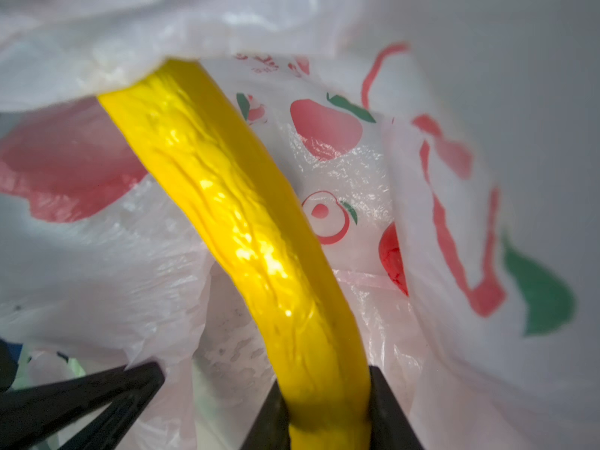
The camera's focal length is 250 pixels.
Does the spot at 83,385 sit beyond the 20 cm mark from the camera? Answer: no
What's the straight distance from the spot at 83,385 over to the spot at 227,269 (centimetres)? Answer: 9.6 cm
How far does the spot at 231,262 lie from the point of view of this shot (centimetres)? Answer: 6.5 cm
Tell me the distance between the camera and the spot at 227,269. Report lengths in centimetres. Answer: 6.7 cm
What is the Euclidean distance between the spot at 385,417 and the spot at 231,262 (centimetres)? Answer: 5.2 cm
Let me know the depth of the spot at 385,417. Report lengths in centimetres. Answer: 5.8 cm
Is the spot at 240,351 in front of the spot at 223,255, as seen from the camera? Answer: no
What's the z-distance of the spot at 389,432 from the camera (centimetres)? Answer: 5.5 cm
